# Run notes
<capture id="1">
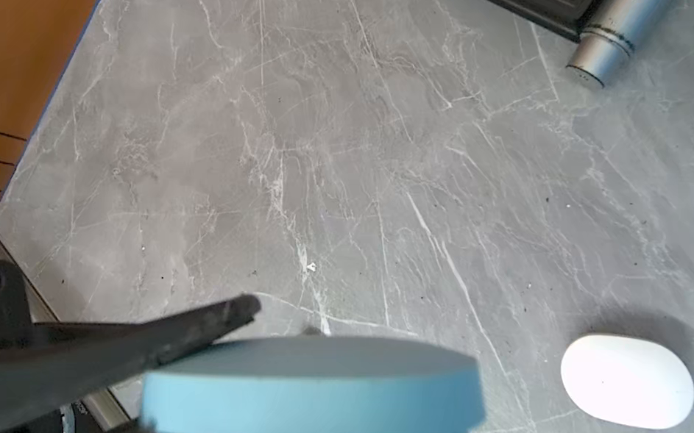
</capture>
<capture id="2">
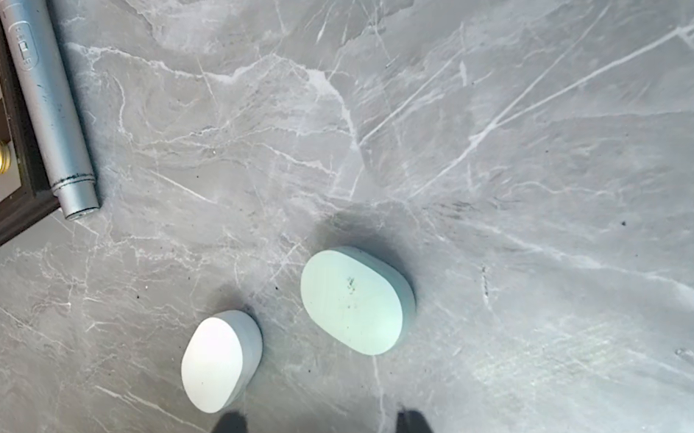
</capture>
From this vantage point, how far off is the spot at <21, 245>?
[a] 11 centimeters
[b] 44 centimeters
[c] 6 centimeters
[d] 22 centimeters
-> b
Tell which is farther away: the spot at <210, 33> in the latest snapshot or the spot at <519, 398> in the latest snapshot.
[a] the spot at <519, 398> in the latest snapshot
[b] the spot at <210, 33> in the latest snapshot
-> b
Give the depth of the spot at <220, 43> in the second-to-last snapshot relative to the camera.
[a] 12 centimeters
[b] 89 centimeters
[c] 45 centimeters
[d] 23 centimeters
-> c
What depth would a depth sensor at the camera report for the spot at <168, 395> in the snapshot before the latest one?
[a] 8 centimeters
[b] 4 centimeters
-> a
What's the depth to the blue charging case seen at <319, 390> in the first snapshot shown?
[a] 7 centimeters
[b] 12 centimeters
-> a
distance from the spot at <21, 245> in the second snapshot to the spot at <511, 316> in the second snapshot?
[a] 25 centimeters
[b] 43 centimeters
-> b
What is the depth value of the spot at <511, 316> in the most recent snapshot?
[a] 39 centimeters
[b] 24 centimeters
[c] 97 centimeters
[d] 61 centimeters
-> b
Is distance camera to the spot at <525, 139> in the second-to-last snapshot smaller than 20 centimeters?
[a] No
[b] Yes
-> a
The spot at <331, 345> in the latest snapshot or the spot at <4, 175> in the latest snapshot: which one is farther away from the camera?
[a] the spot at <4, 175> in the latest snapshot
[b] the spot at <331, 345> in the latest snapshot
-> a
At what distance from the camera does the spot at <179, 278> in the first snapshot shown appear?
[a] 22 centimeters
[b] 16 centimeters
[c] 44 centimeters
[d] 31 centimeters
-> c
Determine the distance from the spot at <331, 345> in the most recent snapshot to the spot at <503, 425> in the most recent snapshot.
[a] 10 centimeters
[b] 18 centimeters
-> a
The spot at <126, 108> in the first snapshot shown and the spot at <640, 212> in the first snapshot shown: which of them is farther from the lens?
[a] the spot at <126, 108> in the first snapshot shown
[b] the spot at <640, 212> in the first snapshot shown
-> a
